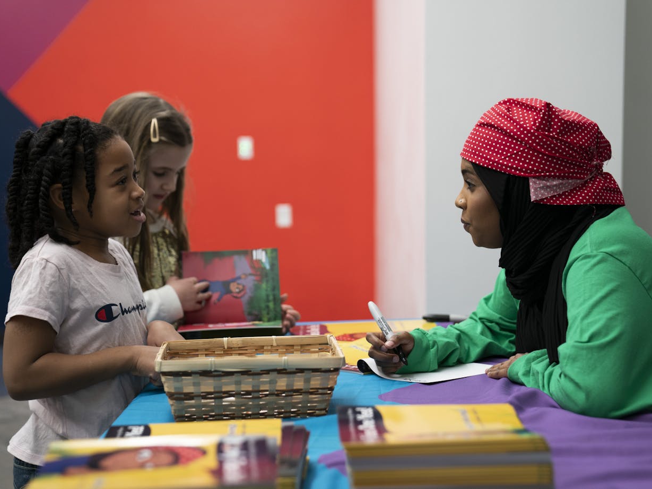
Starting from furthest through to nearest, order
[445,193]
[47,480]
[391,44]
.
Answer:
[391,44]
[445,193]
[47,480]

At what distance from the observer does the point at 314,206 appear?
3.89m

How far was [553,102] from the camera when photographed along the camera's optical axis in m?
2.26

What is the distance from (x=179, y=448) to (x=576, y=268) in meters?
0.74

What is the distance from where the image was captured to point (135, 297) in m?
1.37

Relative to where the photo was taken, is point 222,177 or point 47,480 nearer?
point 47,480

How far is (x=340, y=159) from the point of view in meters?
3.87

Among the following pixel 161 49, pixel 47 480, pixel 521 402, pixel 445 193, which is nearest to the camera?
pixel 47 480

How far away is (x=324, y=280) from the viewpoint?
13.0 ft

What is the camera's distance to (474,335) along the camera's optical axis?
1461 mm

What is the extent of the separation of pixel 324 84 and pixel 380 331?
7.88ft

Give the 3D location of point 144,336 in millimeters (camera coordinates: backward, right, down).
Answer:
(-1373, -385, 195)

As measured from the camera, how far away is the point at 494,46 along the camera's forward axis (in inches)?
87.7

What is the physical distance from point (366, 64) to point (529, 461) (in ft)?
11.2

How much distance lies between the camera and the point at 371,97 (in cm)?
383

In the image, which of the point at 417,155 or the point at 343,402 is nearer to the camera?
the point at 343,402

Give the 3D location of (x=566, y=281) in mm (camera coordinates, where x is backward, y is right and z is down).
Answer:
(-1132, 428, 65)

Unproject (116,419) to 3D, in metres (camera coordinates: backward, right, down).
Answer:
(-1.08, -0.35, 0.29)

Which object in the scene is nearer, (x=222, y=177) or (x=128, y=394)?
(x=128, y=394)

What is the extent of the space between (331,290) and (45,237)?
2.79 m

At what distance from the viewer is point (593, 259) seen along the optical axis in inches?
42.6

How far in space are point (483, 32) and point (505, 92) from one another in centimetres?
22

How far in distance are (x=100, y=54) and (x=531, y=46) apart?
8.49ft
